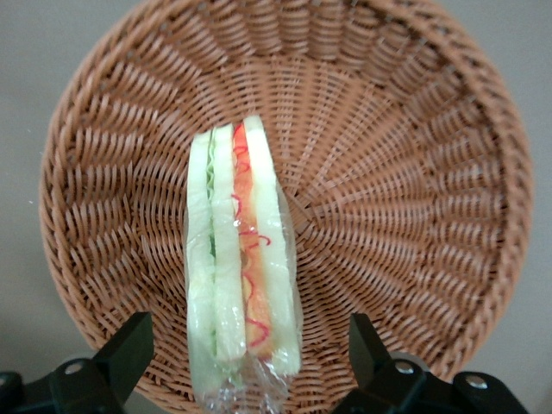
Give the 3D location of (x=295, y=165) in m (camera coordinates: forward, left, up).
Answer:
(0.234, -0.012, 0.032)

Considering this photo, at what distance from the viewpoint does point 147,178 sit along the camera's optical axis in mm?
238

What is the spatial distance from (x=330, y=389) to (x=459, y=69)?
22.3 cm

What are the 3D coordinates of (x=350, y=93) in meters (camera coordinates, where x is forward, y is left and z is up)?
(0.226, -0.049, 0.080)

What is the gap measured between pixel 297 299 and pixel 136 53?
6.41 inches

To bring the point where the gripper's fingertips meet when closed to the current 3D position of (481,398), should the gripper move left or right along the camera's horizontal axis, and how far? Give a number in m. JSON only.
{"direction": "right", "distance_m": 0.067}

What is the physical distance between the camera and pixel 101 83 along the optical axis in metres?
0.19

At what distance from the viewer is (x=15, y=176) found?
0.25 meters

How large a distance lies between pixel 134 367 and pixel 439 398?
0.11 meters

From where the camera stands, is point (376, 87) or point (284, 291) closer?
point (284, 291)

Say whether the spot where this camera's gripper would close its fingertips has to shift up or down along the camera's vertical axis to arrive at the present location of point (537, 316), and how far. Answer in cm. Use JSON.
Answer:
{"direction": "down", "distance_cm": 3.3}

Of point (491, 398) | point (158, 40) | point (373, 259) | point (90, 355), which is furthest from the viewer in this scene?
point (90, 355)

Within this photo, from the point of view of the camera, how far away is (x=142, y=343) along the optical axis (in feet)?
0.45

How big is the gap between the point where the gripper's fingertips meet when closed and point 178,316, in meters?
0.12

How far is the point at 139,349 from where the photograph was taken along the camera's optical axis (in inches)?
5.27

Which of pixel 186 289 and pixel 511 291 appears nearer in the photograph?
pixel 186 289

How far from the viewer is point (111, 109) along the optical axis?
203 millimetres

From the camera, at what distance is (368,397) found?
0.278 feet

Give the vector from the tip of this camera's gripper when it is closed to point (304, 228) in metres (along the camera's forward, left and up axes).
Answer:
(0.081, -0.031, 0.040)

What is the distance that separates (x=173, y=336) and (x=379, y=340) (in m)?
0.17

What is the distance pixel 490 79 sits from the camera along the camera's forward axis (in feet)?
0.60

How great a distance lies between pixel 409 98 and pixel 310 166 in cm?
7.8

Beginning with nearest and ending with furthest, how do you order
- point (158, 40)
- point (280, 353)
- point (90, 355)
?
point (280, 353) < point (158, 40) < point (90, 355)

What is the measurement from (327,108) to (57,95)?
0.19m

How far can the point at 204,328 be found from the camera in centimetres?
14.4

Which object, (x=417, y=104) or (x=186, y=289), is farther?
(x=417, y=104)

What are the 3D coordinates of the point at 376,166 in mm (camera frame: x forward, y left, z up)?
(231, -68, 31)
